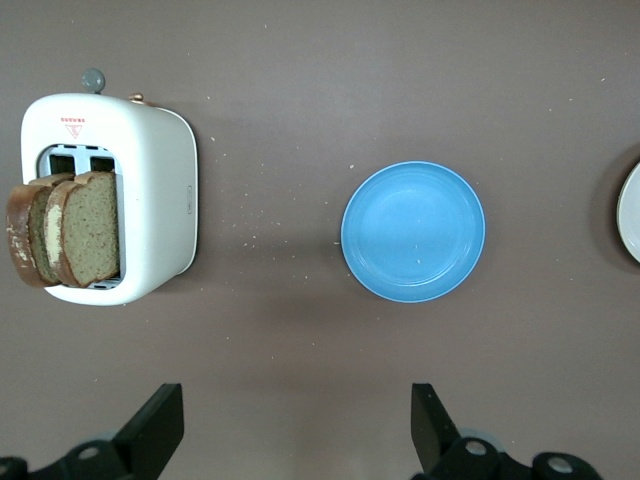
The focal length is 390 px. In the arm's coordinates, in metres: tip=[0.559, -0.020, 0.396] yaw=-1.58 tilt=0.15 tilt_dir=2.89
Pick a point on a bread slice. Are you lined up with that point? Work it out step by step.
Bread slice: pixel (81, 217)
Spot straight below the gripper: (326, 222)
Offset right in the image ≈ -0.220 m
Offset up in the image ≈ 0.044 m
Image right, in the arm's axes = (cos(yaw), sin(yaw)) = (cos(-1.58), sin(-1.58)) = (-0.009, -1.000)
Image up, in the arm's axes = (-sin(yaw), cos(yaw)) = (1.000, -0.009)
Move = offset right × image right + offset up × image up = -0.220 × (-0.009, -1.000) + 0.044 × (1.000, -0.009) = (0.046, 0.220) m
Target = tip + move = (0.559, -0.020) + (0.046, 0.220) = (0.605, 0.200) m
Distance to move = √(0.046² + 0.220²) = 0.225 m
Lined up (within 0.02 m)? 0.225 ≥ 0.02, so no
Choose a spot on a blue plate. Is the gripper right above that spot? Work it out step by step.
Blue plate: pixel (414, 219)
Spot straight below the gripper: (326, 222)
Offset right in the image ≈ 0.125 m
Offset up in the image ≈ 0.003 m
Image right, in the arm's axes = (cos(yaw), sin(yaw)) = (cos(-1.58), sin(-1.58)) = (-0.009, -1.000)
Image up, in the arm's axes = (-sin(yaw), cos(yaw)) = (1.000, -0.009)
Move = offset right × image right + offset up × image up = 0.125 × (-0.009, -1.000) + 0.003 × (1.000, -0.009) = (0.002, -0.125) m
Target = tip + move = (0.559, -0.020) + (0.002, -0.125) = (0.561, -0.145) m
Distance to move = √(0.002² + (-0.125)²) = 0.125 m
Lined up (within 0.02 m)? 0.125 ≥ 0.02, so no
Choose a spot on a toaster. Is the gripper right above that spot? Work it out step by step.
Toaster: pixel (74, 132)
Spot straight below the gripper: (326, 222)
Offset right in the image ≈ -0.242 m
Offset up in the image ≈ 0.122 m
Image right, in the arm's axes = (cos(yaw), sin(yaw)) = (cos(-1.58), sin(-1.58)) = (-0.009, -1.000)
Image up, in the arm's axes = (-sin(yaw), cos(yaw)) = (1.000, -0.009)
Move = offset right × image right + offset up × image up = -0.242 × (-0.009, -1.000) + 0.122 × (1.000, -0.009) = (0.124, 0.241) m
Target = tip + move = (0.559, -0.020) + (0.124, 0.241) = (0.683, 0.221) m
Distance to move = √(0.124² + 0.241²) = 0.271 m
Lined up (within 0.02 m)? 0.271 ≥ 0.02, so no
